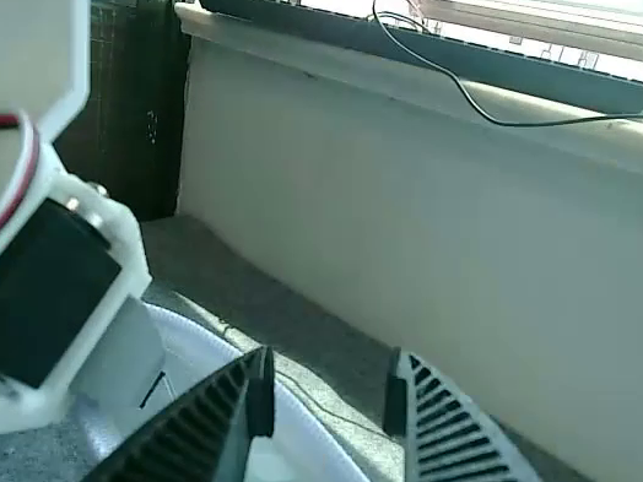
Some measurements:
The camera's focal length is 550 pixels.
**Compare the depth of pixel (210, 204) and pixel (335, 310); which is closer to the camera?
1. pixel (210, 204)
2. pixel (335, 310)**
2. pixel (335, 310)

**The cream wall near (400, 244) is how far from the camera?
1. 27.9 cm
2. 53.9 cm**
2. 53.9 cm

**Please tell me whether pixel (583, 364) or pixel (416, 345) is farther from the camera.
1. pixel (583, 364)
2. pixel (416, 345)**
2. pixel (416, 345)

**Could you figure out which of pixel (324, 85) and pixel (622, 361) is farther away?
1. pixel (622, 361)
2. pixel (324, 85)**
2. pixel (324, 85)

**Depth of pixel (335, 302) from the viewer?
1. 215.1 cm
2. 61.5 cm
3. 115.1 cm
4. 402.1 cm**
2. 61.5 cm

**How far are pixel (335, 302) and the cream wall near (400, 244) from each other?
1. 7.3 cm
2. 19.2 cm
3. 11.8 cm
4. 31.1 cm**
3. 11.8 cm

